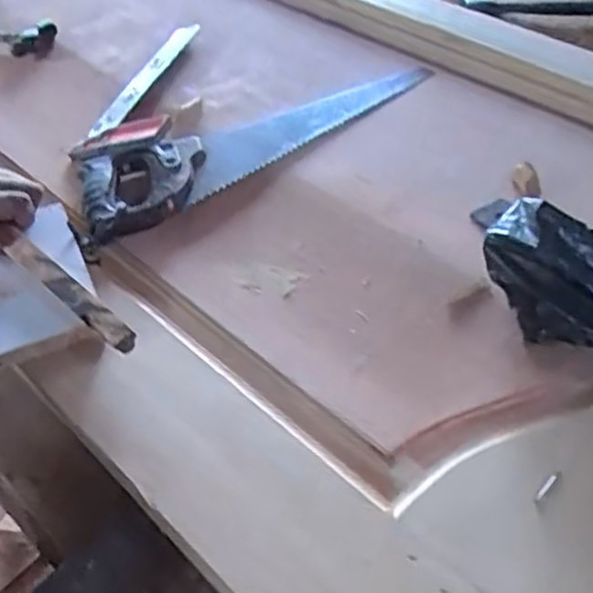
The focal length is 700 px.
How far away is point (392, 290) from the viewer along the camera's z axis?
0.646 m

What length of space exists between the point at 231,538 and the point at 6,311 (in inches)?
11.31

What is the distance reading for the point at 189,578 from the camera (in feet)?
1.683

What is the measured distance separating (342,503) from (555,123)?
57.0 centimetres

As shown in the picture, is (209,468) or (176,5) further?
(176,5)

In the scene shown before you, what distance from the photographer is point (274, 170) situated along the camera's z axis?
77.5cm

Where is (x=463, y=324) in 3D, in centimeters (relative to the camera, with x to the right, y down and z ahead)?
(14.6, 2.4, 62.3)

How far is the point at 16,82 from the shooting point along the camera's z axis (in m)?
0.954

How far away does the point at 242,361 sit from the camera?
597 mm

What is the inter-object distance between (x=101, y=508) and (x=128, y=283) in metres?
0.207

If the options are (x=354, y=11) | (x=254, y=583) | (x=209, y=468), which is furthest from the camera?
(x=354, y=11)

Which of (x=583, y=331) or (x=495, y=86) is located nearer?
(x=583, y=331)

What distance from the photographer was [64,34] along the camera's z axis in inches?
40.48

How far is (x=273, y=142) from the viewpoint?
816 mm

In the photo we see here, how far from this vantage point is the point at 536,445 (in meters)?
0.523

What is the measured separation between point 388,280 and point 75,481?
330 mm

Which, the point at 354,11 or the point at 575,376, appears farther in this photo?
the point at 354,11

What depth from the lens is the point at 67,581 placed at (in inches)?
20.13

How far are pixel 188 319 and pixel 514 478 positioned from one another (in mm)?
300

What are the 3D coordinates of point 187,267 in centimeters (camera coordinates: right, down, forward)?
(-10.6, -2.8, 67.6)

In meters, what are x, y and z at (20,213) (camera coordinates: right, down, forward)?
(-0.255, -0.076, 0.640)

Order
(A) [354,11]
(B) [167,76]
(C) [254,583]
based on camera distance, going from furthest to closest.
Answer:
1. (A) [354,11]
2. (B) [167,76]
3. (C) [254,583]

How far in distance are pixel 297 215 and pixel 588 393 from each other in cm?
32.2
